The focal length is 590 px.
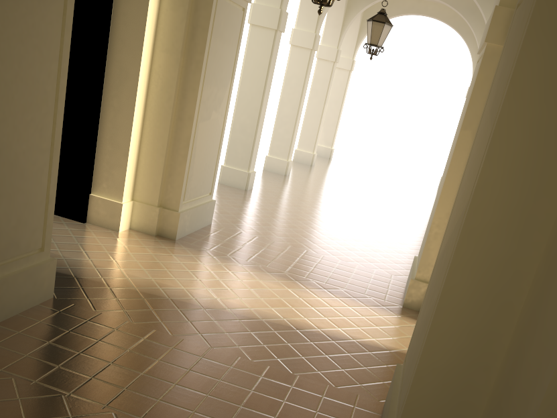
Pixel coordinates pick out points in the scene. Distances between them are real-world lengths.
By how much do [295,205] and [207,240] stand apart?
4617 millimetres

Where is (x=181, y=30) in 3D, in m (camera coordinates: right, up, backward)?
(-1.31, 2.38, -8.36)

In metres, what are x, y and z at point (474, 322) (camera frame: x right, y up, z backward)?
(1.22, -0.70, -3.55)

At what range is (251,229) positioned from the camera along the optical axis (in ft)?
34.7

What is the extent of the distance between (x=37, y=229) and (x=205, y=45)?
12.8 ft

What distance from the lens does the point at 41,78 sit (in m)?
5.23

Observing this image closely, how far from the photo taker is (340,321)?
708 centimetres

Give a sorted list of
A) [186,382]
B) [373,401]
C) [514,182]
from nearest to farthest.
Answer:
1. [514,182]
2. [186,382]
3. [373,401]

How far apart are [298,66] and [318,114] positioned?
4042 millimetres

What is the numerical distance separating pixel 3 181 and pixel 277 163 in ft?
42.4

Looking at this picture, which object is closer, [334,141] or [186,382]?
[186,382]

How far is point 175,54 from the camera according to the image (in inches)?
332

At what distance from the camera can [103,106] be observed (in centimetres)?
849

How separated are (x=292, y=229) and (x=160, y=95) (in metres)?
3.84

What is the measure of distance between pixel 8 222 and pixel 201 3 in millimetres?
4446

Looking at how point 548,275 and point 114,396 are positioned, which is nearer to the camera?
point 548,275

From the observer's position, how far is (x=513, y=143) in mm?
3360

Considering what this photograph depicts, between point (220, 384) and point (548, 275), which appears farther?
point (220, 384)

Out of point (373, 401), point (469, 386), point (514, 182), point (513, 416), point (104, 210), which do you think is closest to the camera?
point (513, 416)

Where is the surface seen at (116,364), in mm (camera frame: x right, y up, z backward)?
(-1396, -1334, -4974)

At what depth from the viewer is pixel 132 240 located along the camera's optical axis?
8.44 metres

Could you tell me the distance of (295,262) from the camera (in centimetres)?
912

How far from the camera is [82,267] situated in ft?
23.0
